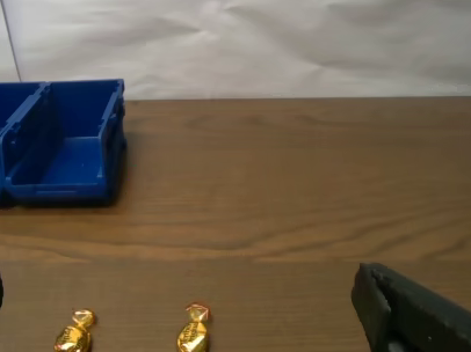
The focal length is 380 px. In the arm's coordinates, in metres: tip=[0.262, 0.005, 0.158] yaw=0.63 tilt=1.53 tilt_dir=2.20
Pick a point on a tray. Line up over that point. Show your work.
Tray: at (63, 158)
Spot straight below the gripper: below the picture
Offset right in the picture ~ -0.156 m
Offset up in the picture ~ 0.326 m
Picture right, in the arm's axes = (cos(yaw), sin(yaw)) = (cos(0.63), sin(0.63)) = (0.808, 0.589)
Picture up, in the arm's axes = (-sin(yaw), cos(yaw)) = (-0.589, 0.808)
Move = offset right * picture right + offset up * picture up = -0.156 * (0.808, 0.589) + 0.326 * (-0.589, 0.808) = (-0.318, 0.172) m
Goal = tip + move = (0.262, 0.005) + (-0.318, 0.172) = (-0.056, 0.177) m
Distance to move = sqrt((-0.318)**2 + 0.172**2) = 0.362 m
Lined up before the move (within 0.02 m)? 0.362 >= 0.02, so no
